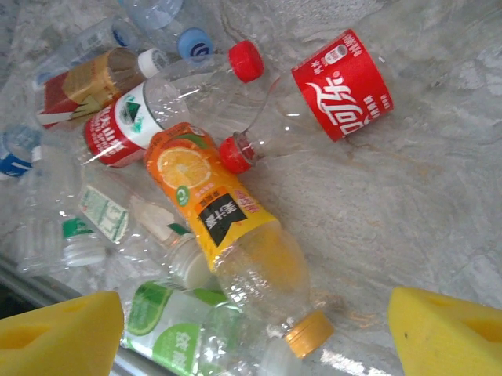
In pixel coordinates where y counts downward from the top row, which of the blue-capped bottle @ (173, 23) or the orange-label bottle @ (220, 211) has the larger y value?
=> The orange-label bottle.
Does the yellow cap @ (314, 329) sit sideways between the blue-capped bottle @ (173, 23) and the image's right edge?
=> Yes.
Sweeping your gaze from the left side of the picture, which of the orange-label bottle @ (220, 211) or the yellow cap @ (314, 329) would you notice later?
=> The yellow cap.
If this photo were converted to a disparity image with closer points shown lighter, which would be lighter, the yellow cap @ (314, 329) or the blue-capped bottle @ (173, 23)?
=> The yellow cap.
Towing the blue-capped bottle @ (173, 23) and the yellow cap @ (314, 329) away from the lens together, is the blue-capped bottle @ (173, 23) the trailing one?
=> No.
Once the picture is rotated 180 degrees, which would have the smaller top-origin y pixel value, the blue-capped bottle @ (173, 23) or the yellow cap @ (314, 329)?
=> The yellow cap.
